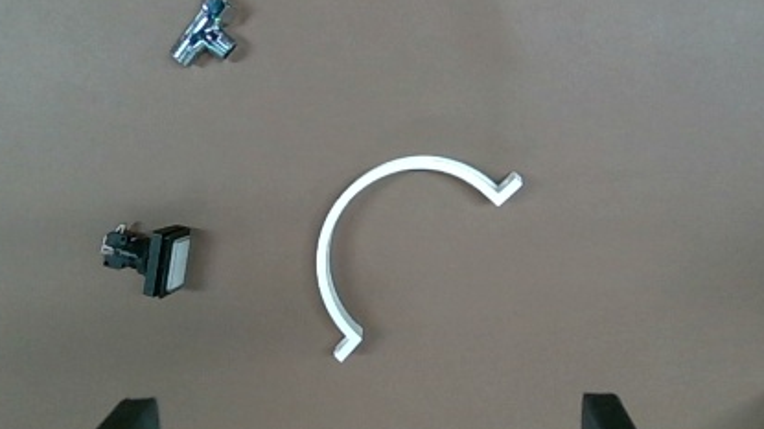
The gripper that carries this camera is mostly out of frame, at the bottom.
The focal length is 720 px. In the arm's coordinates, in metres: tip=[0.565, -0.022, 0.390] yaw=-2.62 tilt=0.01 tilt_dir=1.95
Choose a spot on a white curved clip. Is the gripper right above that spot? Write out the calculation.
White curved clip: pixel (407, 164)
Where the gripper would land: (408, 171)
Gap right in the image ~ 0.000 m
Gap up in the image ~ 0.007 m
Image right, in the arm's axes = (cos(yaw), sin(yaw)) = (cos(-2.62), sin(-2.62)) = (-0.867, -0.498)
Image up, in the arm's axes = (-sin(yaw), cos(yaw)) = (0.498, -0.867)
Move = gap right * image right + gap up * image up = 0.000 * (-0.867, -0.498) + 0.007 * (0.498, -0.867) = (0.003, -0.006) m
New position = tip + move = (0.565, -0.022) + (0.003, -0.006) = (0.568, -0.028) m
Length of the move = sqrt(0.003**2 + (-0.006)**2) = 0.007 m
Lined up (within 0.02 m)? 0.007 < 0.02, so yes
